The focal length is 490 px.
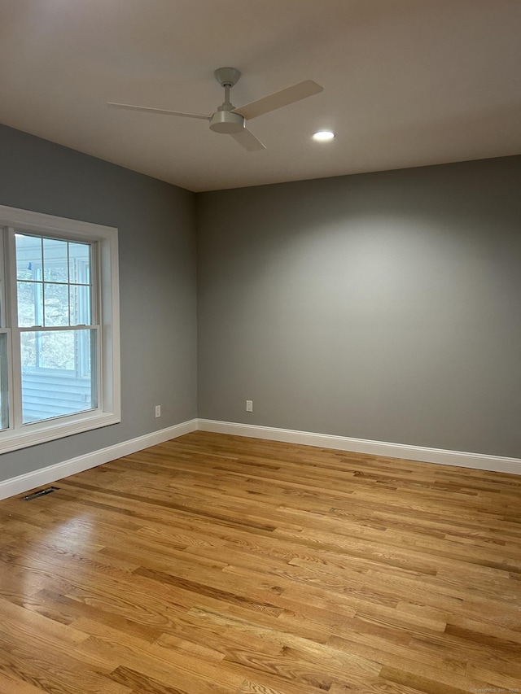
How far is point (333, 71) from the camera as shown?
2598mm

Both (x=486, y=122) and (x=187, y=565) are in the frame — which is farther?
(x=486, y=122)

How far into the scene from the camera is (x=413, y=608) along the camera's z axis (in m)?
2.27

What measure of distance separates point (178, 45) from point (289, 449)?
3.57 m

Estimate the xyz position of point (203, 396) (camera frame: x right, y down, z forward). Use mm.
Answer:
(-649, 561, 5590)

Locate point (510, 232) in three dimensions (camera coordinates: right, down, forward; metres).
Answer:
(2.07, -0.95, 4.10)

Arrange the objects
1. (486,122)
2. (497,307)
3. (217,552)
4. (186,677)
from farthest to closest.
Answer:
(497,307) > (486,122) > (217,552) > (186,677)

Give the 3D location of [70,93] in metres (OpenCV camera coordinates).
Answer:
(-1.11, -1.47, 2.88)

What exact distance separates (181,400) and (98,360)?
1.22 meters

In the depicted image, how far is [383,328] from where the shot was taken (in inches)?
181

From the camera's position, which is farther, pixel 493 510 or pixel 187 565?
pixel 493 510

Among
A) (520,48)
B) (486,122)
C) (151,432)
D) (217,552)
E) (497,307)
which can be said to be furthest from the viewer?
(151,432)

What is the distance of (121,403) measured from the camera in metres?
4.54

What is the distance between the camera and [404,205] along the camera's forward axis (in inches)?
175

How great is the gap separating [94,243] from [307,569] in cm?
317

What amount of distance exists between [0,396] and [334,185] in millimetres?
3414

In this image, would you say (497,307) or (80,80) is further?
(497,307)

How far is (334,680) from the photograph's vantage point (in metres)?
1.82

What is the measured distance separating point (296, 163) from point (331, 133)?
800 millimetres

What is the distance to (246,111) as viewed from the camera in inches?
97.7

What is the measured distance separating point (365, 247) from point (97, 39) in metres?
2.96

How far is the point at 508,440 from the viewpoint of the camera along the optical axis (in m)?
4.20

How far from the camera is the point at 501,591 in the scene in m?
2.40
